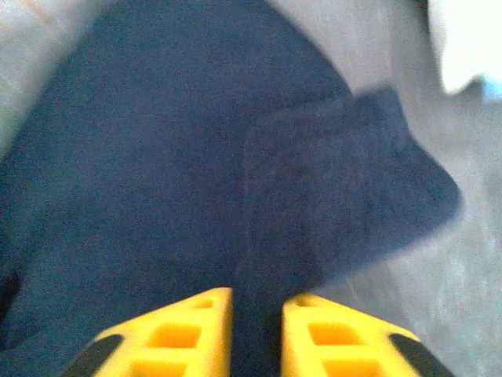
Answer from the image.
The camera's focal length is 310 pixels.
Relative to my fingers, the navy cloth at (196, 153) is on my left.
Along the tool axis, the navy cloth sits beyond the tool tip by 17.3 cm.
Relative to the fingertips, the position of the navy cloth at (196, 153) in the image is higher.
